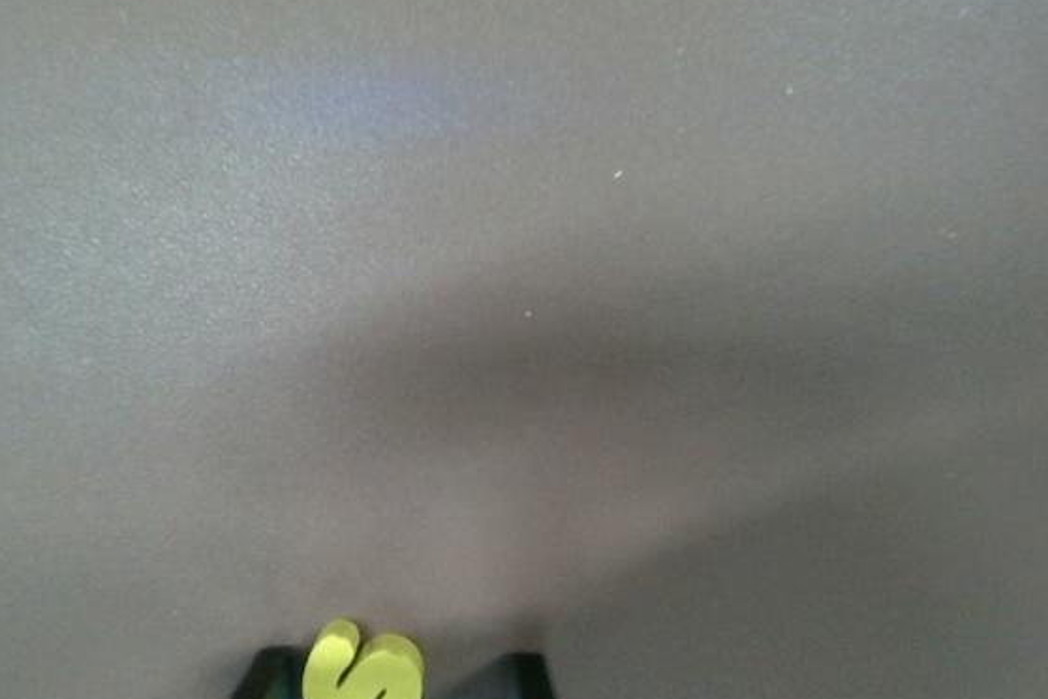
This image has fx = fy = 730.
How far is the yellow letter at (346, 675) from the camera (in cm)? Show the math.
True size ≈ 2.5 cm
Endpoints: (306, 663), (421, 697)
Size in the image = √((421 - 306)² + (697 - 663)²) = 120 px
Depth = focal length · true size / size in the image = 730 · 2.5 / 120 = 15.2 cm
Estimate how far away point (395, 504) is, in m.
0.151
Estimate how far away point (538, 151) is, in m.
0.138
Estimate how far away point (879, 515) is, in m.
0.149
